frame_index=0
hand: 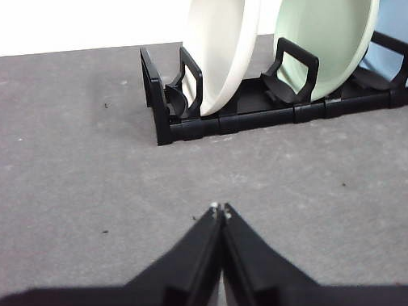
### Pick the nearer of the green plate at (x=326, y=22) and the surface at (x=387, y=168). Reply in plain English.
The surface at (x=387, y=168), by the look of it.

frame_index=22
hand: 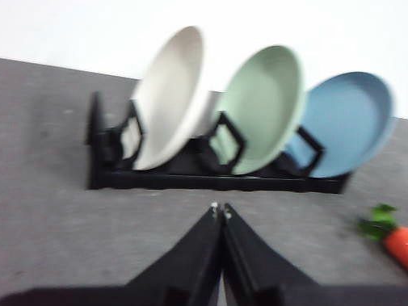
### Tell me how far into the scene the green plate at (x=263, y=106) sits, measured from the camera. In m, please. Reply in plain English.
0.561 m from the camera.

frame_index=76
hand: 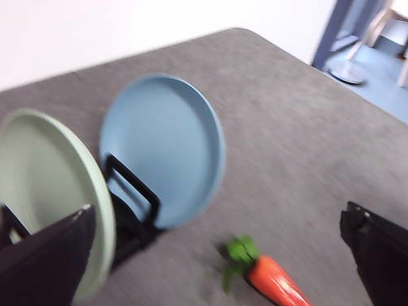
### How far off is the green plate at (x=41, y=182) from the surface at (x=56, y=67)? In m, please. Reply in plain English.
Just about 0.383 m.

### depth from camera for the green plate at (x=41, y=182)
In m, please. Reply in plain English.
0.442 m or so.

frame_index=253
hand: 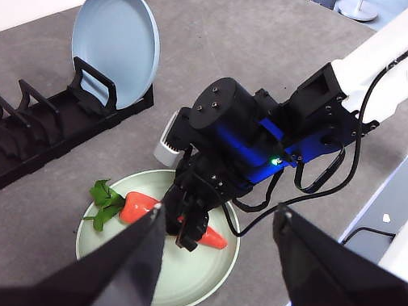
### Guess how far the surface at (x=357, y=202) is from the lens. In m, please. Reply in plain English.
It's roughly 0.546 m from the lens.

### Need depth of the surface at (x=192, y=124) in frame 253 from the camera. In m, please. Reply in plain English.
Somewhere near 0.358 m.

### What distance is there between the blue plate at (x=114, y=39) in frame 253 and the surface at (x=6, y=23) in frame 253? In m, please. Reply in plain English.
~0.356 m

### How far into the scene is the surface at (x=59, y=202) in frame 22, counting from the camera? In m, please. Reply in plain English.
It's about 0.426 m away.

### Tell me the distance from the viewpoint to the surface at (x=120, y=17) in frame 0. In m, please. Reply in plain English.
The depth is 0.715 m.

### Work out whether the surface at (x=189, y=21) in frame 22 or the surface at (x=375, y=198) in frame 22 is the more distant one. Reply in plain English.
The surface at (x=189, y=21) in frame 22, I'd say.

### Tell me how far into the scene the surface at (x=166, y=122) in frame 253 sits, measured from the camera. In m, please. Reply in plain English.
The surface at (x=166, y=122) in frame 253 sits about 0.644 m away.

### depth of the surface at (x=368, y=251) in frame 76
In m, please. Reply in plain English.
0.102 m from the camera.

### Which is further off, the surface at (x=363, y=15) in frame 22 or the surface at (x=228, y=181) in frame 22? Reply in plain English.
It would be the surface at (x=363, y=15) in frame 22.

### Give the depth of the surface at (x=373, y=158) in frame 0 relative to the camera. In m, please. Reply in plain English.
Roughly 0.386 m.

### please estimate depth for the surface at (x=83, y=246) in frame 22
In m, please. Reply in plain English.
Approximately 0.380 m.

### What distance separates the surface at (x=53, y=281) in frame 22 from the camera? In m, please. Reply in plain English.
0.339 m, roughly.

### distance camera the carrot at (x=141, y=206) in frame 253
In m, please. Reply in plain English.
0.491 m, roughly.

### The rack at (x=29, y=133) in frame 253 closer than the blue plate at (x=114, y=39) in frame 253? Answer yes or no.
yes

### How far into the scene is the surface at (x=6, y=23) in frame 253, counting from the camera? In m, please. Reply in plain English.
Maybe 0.823 m.

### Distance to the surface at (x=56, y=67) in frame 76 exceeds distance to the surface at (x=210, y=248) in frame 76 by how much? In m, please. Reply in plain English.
That's about 0.643 m.

